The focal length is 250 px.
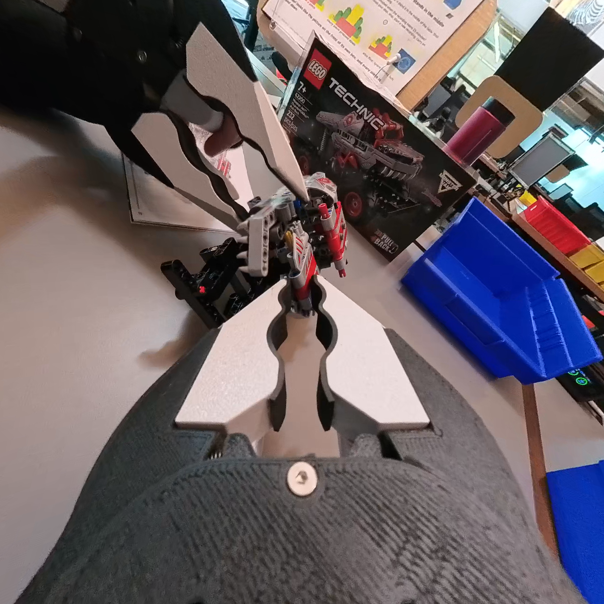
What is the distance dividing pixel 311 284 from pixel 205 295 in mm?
59

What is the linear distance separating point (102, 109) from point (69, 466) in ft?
0.642

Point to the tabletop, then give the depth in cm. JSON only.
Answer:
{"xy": [65, 261], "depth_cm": 16.0}

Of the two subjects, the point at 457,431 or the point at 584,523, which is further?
the point at 584,523

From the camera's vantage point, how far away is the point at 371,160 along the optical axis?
0.334 metres

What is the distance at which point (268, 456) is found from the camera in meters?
0.155

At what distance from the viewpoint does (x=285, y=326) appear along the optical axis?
0.108 metres

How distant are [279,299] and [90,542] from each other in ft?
0.280

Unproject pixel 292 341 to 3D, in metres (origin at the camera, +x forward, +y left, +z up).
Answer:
(0.213, 0.008, -0.033)

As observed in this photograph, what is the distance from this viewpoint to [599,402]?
1.437 ft

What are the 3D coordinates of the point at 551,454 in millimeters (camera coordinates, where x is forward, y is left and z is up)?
(309, -304, -186)

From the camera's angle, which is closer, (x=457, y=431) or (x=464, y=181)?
(x=457, y=431)

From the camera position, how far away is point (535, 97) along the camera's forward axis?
1.148 metres

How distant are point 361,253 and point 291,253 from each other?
0.243 metres

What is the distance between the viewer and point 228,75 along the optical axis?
135 mm

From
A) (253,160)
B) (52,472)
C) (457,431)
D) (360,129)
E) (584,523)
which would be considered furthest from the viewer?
(253,160)

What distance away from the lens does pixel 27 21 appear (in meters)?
0.159

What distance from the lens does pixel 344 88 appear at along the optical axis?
31.4 cm
